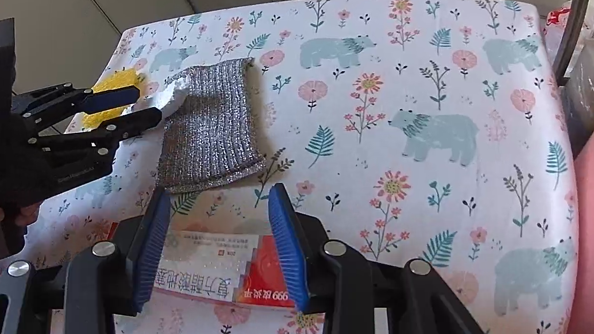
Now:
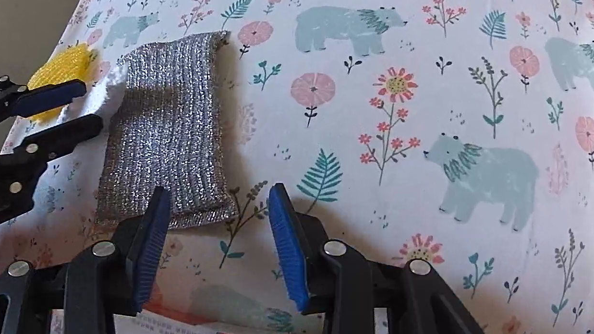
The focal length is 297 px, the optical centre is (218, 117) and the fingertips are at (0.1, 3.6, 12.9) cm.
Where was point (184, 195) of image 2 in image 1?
[229, 160]
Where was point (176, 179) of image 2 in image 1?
[223, 149]
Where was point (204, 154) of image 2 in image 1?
[241, 133]
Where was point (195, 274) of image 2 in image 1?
[237, 214]
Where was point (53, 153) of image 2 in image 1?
[126, 133]
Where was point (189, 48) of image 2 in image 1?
[226, 69]
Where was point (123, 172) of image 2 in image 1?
[180, 150]
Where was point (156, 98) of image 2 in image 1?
[202, 102]
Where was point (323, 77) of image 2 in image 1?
[319, 82]
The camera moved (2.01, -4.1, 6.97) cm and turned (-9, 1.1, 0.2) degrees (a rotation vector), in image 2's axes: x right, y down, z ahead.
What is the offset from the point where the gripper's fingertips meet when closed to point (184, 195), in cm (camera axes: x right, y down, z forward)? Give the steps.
Same point in image 1: (229, 160)
Lens distortion: small
Corrected for the turn = (229, 160) rotated by (9, -1.1, -0.2) degrees = (223, 113)
Shift in y = 113 − 195 = -82 px
Pixels from centre = 113 − 117 = -4 px
Depth = (focal length × move down − pixels from centre × move ahead) / shift = (297 × (-4.1) − (-4) × 6.97) / (-82) = (-1217.7 − (-27.88)) / (-82) = -1189.82 / (-82) = 14.5 cm
Right of the camera ≈ -1.7 cm
Down from the camera ≈ 4.0 cm
From the fingertips = (right, down, depth) − fingertips = (-1.7, 4.0, 14.5) − (0.1, 3.6, 12.9) = (-1.8, 0.4, 1.6) cm
Between the fingers? maybe
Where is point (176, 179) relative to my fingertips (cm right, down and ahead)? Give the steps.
Same point in image 1: (223, 149)
Lens distortion: small
Corrected for the turn = (223, 149) rotated by (9, -1.1, -0.2) degrees = (217, 102)
Shift in y = 102 − 179 = -77 px
Pixels from centre = 102 − 117 = -15 px
Depth = (focal length × move down − pixels from centre × move ahead) / shift = (297 × (-4.1) − (-15) × 6.97) / (-77) = (-1217.7 − (-104.55)) / (-77) = -1113.15 / (-77) = 14.5 cm
Right of the camera = (x − centre x) × depth / focal length = (176 − 218) × 14.5 / 297 = -2.1 cm
Down from the camera = (y − centre y) × depth / focal length = (179 − 117) × 14.5 / 297 = 3.0 cm
From the fingertips = (right, down, depth) − fingertips = (-2.1, 3.0, 14.5) − (0.1, 3.6, 12.9) = (-2.2, -0.6, 1.6) cm
Between the fingers? no
